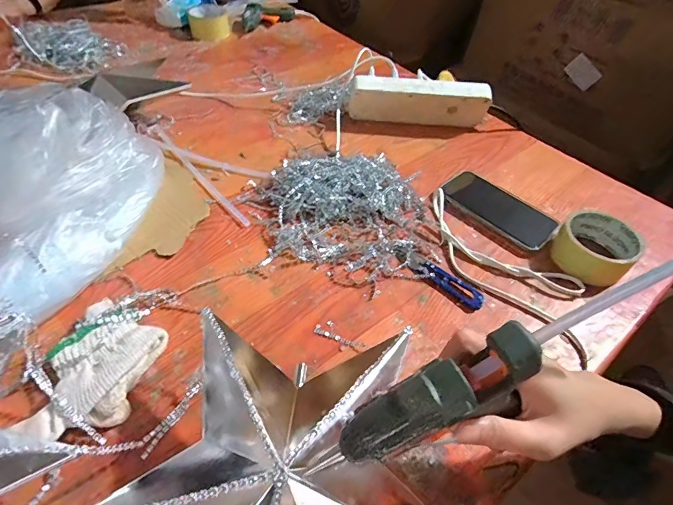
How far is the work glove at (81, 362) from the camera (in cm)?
34.7
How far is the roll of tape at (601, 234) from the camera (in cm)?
47.4
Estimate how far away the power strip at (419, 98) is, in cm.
64.4
